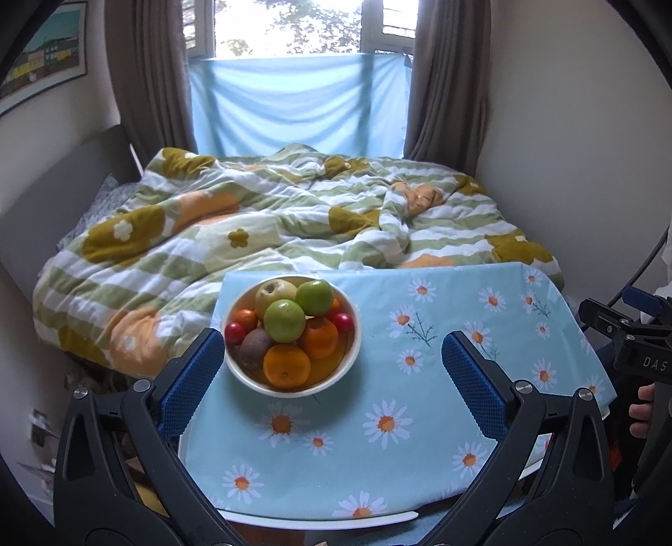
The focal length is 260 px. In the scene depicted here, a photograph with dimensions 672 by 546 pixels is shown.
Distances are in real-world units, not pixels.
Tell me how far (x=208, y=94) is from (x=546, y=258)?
1.796 metres

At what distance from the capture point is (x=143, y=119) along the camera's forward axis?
0.999m

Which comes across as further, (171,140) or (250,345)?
(171,140)

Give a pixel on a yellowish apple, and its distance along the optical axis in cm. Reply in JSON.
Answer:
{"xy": [274, 292], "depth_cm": 34.8}

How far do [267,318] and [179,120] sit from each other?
4.603ft

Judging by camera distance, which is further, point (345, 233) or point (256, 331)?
point (345, 233)

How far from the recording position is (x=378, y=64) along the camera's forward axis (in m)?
1.166

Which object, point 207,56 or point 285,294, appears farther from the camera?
point 207,56

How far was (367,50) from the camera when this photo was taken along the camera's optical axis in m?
1.112

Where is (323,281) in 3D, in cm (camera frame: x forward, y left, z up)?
(34.9, 1.4, -3.3)

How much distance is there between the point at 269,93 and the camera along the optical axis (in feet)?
4.084

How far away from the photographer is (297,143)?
1325 mm

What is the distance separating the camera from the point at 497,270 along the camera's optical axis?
0.479m

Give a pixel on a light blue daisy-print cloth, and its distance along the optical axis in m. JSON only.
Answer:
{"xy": [420, 378], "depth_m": 0.321}

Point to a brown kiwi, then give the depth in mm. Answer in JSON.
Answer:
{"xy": [255, 347], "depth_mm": 310}

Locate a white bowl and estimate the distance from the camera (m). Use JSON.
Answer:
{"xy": [355, 336], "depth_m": 0.342}

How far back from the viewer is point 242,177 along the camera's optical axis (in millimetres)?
886

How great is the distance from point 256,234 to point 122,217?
51.0cm

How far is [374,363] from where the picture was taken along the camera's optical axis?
342 millimetres

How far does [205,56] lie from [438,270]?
5.288ft

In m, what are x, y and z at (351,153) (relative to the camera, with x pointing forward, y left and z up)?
(1.537, -0.110, 0.650)
